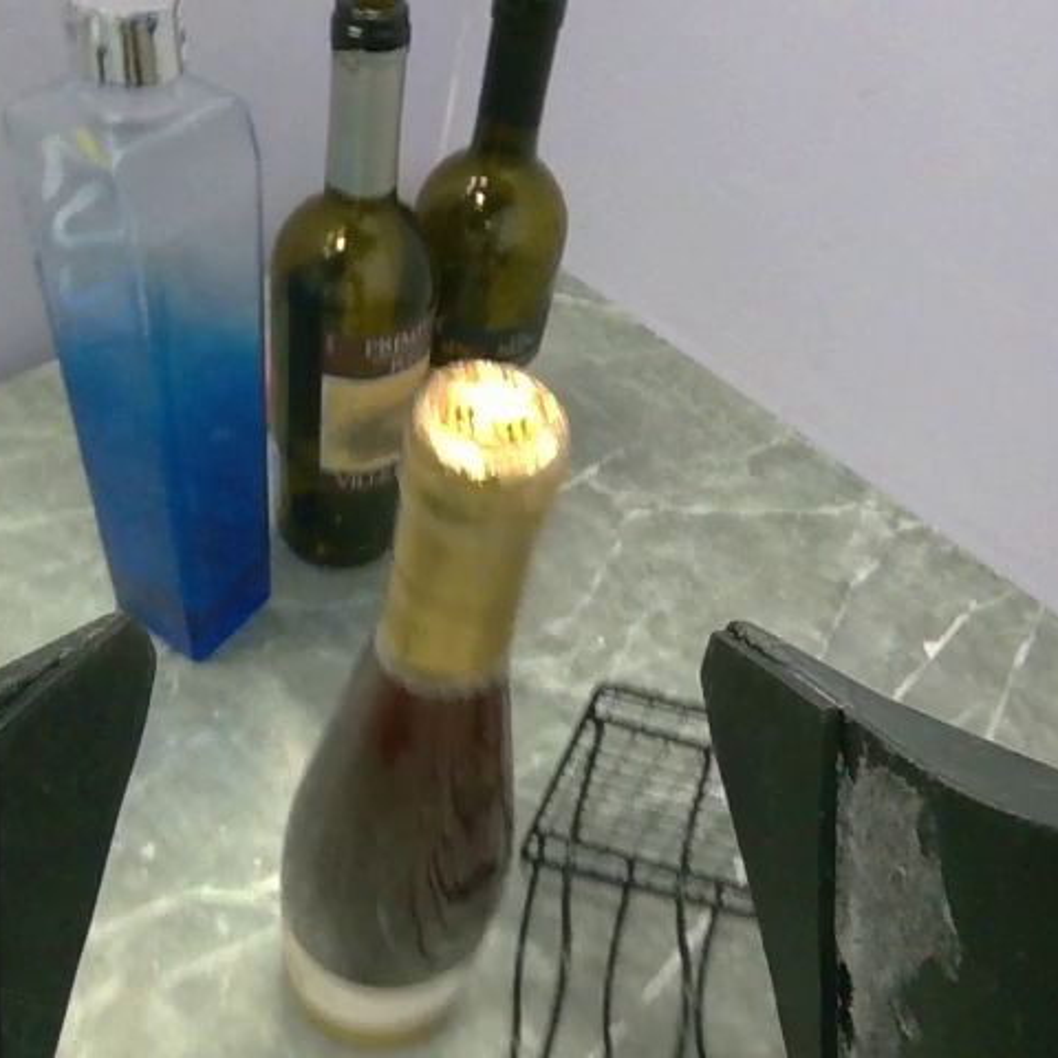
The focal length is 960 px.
If the camera were focused on the gold foil, would switching to the wine bottle at [490, 203] mean focusing farther away?
Answer: Yes.
If the camera faces along -z, as in OpenGL, which would have the larger z coordinate, the wine bottle at [490, 203] or the round silver cap at [113, 65]?
Answer: The round silver cap.
If the aim is to nudge the gold foil so it ends up further from the round silver cap at [113, 65], should the gripper contact the gold foil on its right or left side from the camera's perspective?
Answer: Left.
If you moved straight from the lens to each object at the same pace, which trip, to the gold foil or the round silver cap at [113, 65], would be quicker?
Answer: The gold foil.
To push the round silver cap at [113, 65] off the nearer of the photo's left and right edges, which side of it do I poke, right or left?
Answer: Right.
